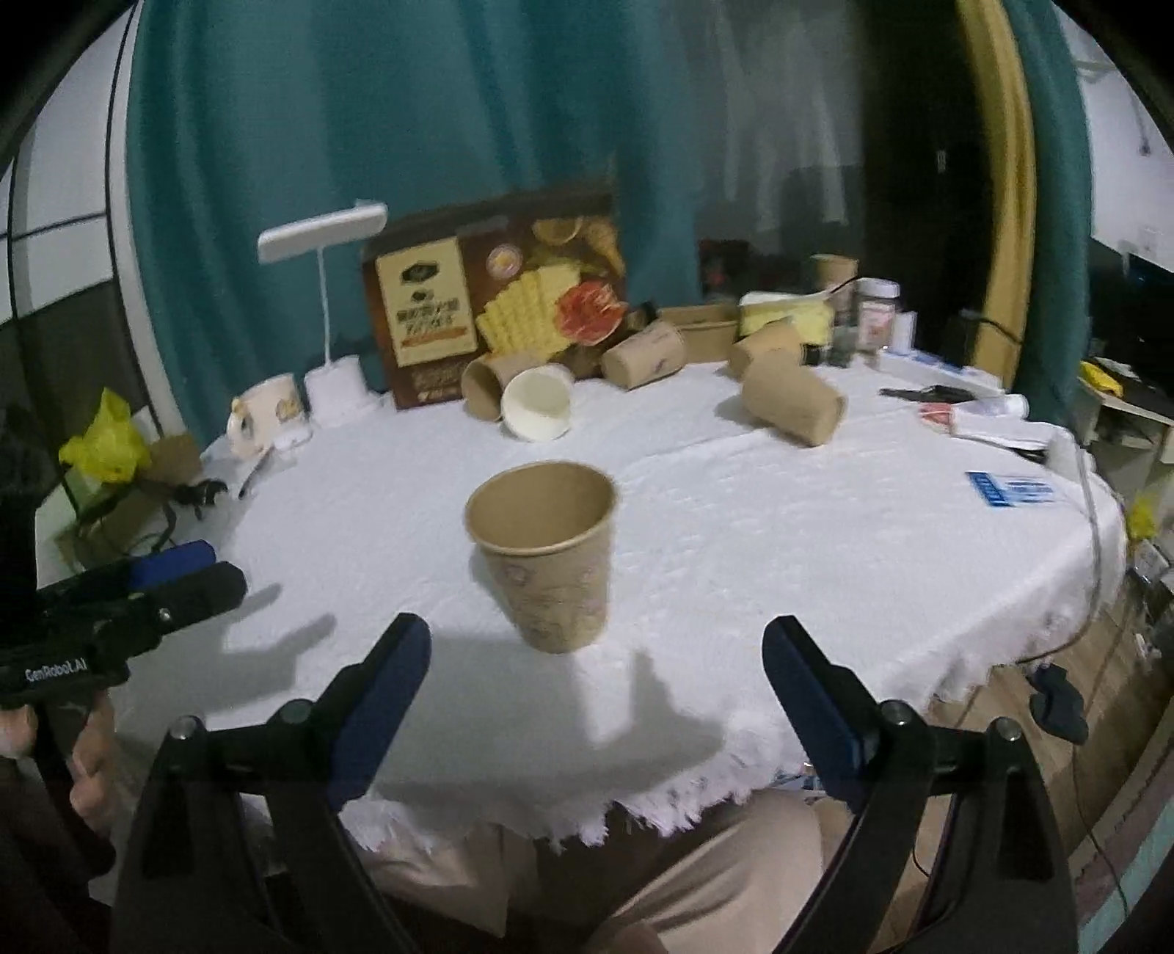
> Along the camera's depth axis, is the biscuit box at x=500, y=294 farther or closer than the brown paper cup?
farther
> Looking at the picture, is the brown paper cup down or up from the biscuit box at x=500, y=294? Just say which.
down
> Compared with 0.15 m, is the brown paper cup narrower?
yes
